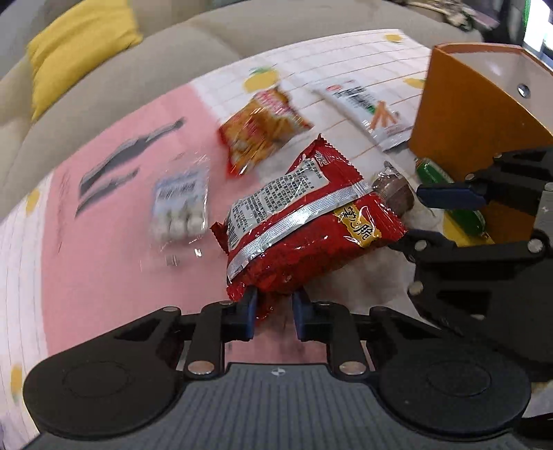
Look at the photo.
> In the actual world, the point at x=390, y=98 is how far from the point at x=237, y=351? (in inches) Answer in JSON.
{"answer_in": 12.7}
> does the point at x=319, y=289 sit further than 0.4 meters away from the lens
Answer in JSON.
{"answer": false}
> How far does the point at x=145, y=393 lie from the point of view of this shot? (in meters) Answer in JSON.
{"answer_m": 0.046}
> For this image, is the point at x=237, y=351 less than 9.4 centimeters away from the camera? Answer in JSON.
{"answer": false}
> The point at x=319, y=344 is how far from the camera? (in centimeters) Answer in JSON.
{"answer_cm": 15.9}
